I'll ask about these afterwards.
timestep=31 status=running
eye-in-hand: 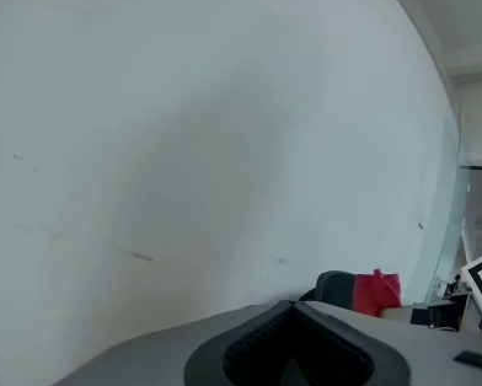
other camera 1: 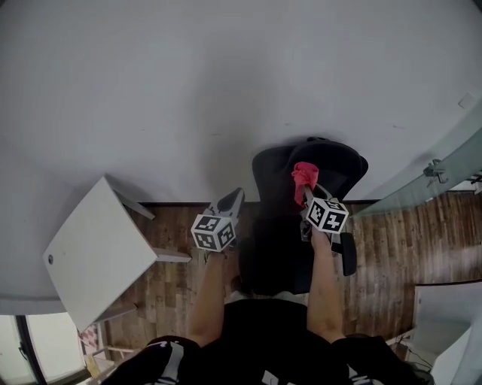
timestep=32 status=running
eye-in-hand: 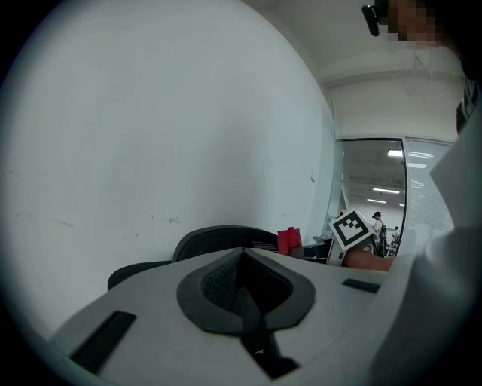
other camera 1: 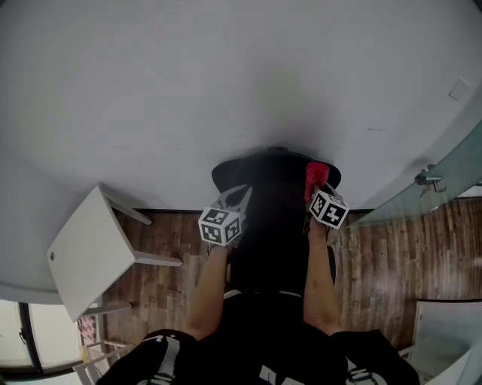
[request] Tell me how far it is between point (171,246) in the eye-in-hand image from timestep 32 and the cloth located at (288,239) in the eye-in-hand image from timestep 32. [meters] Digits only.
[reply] 0.297
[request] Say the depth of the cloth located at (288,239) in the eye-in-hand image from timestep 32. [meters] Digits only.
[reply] 0.260
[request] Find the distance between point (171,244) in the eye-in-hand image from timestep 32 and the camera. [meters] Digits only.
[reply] 0.250
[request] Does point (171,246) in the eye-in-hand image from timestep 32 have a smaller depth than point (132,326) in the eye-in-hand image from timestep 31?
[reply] Yes.
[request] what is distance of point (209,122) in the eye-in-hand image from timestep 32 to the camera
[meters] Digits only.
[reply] 0.279
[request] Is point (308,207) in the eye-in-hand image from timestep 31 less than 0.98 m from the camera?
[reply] Yes.
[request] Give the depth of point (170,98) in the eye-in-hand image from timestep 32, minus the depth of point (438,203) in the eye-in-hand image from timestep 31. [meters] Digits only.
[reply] -0.506
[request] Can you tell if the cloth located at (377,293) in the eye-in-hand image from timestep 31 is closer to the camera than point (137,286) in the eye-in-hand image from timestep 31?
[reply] Yes.
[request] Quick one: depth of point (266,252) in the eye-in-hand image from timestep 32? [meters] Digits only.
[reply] 0.096
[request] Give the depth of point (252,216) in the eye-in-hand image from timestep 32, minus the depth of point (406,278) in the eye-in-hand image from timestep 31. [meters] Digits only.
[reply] -0.210
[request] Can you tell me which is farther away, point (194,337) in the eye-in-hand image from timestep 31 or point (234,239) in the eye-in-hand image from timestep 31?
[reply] point (234,239) in the eye-in-hand image from timestep 31
